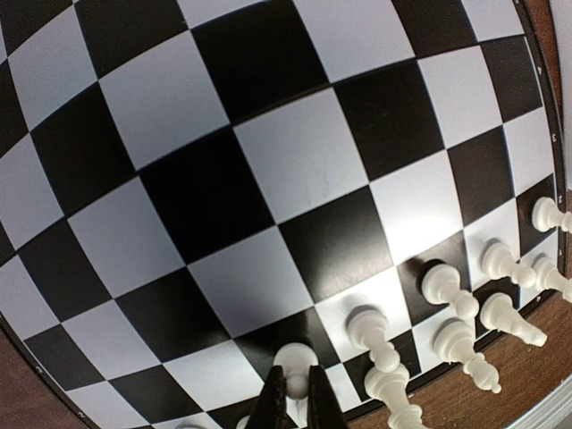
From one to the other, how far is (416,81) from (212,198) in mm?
75

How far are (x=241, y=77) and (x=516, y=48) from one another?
0.364 feet

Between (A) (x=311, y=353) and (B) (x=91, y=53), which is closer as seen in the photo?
(B) (x=91, y=53)

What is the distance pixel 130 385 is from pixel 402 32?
0.550ft

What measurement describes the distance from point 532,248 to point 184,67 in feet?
0.527

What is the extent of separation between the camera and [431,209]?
0.321 ft

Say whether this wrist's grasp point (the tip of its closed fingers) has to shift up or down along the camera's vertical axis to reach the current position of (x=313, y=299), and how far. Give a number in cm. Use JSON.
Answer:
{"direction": "up", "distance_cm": 2.7}

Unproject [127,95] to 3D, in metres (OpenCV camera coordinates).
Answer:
(-0.049, -0.038, 0.074)

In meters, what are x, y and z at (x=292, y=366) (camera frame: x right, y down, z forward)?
(-0.001, 0.048, 0.092)

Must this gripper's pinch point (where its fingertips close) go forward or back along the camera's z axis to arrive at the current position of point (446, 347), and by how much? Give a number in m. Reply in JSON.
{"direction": "forward", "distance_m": 0.017}

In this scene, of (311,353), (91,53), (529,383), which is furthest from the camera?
(529,383)

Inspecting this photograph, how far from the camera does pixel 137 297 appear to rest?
9.1 cm

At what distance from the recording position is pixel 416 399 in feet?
0.497

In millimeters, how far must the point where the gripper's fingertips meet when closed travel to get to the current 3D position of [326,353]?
19

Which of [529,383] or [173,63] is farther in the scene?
[529,383]

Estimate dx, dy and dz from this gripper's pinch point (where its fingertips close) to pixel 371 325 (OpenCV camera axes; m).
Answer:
(0.026, -0.017, 0.007)

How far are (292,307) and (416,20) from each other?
0.351 feet

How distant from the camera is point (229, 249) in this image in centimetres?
9.1

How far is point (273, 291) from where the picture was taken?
97mm

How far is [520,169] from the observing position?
101 mm

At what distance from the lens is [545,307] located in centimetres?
15.3

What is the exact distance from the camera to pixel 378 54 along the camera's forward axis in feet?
0.267

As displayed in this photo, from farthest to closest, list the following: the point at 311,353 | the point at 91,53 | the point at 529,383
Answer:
the point at 529,383 → the point at 311,353 → the point at 91,53

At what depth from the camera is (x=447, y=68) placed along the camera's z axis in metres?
0.085

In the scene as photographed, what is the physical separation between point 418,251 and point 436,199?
20 millimetres

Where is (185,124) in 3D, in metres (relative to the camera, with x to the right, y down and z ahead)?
(-0.031, -0.028, 0.079)

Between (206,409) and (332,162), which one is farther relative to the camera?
(206,409)
